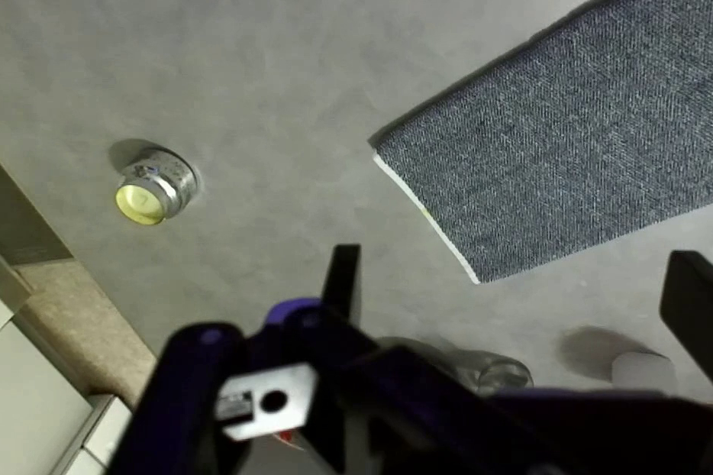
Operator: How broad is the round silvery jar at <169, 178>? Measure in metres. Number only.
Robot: 0.094
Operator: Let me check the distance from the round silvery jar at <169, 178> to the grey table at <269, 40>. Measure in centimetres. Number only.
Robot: 19.7
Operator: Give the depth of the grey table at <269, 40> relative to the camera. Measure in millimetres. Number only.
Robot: 558
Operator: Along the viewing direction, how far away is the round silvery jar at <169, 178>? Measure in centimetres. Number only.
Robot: 62.3
